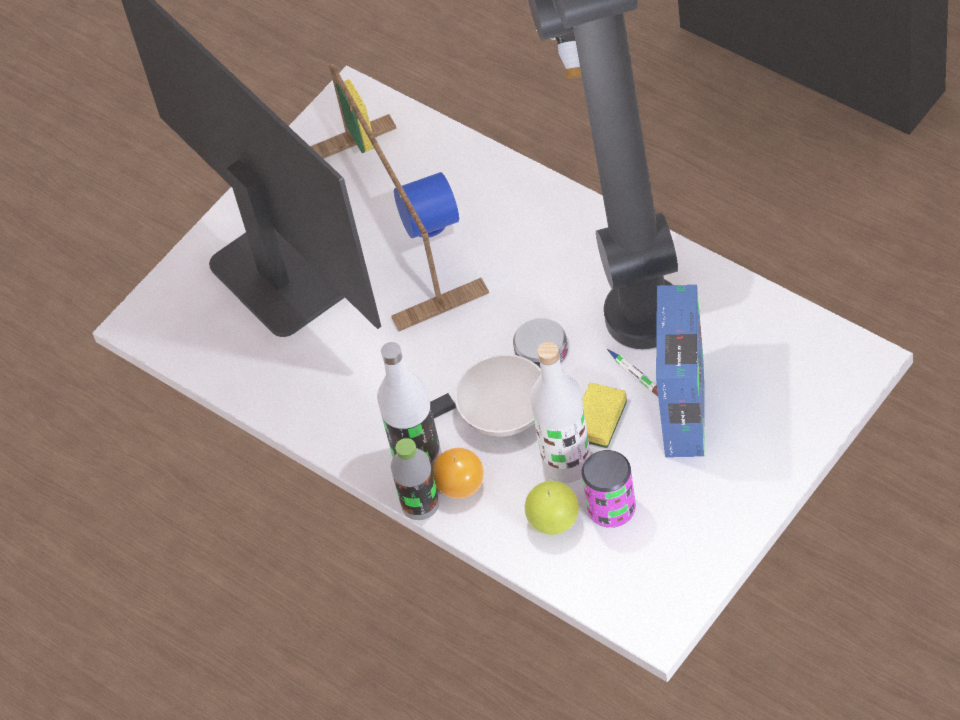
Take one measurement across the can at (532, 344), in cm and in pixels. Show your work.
Physical size ≈ 8.4 cm
Edge pixels: (514, 350), (565, 335)
Apparent size = √((565 - 514)² + (350 - 335)²) = 53 px
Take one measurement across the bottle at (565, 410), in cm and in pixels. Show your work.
Physical size ≈ 7.6 cm
Edge pixels: (533, 416), (583, 408)
Apparent size = √((583 - 533)² + (416 - 408)²) = 51 px
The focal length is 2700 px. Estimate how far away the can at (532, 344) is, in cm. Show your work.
Distance from the camera = focal length × physical size / apparent size = 2700 × 8.4 / 53 = 427.9 cm
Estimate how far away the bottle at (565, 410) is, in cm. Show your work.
Distance from the camera = focal length × physical size / apparent size = 2700 × 7.6 / 51 = 402.4 cm
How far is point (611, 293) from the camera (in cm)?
429.1
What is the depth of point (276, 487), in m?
5.325
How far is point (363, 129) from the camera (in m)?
4.460
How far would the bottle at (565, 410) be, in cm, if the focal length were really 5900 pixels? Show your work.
Distance from the camera = focal length × physical size / apparent size = 5900 × 7.6 / 51 = 879.2 cm
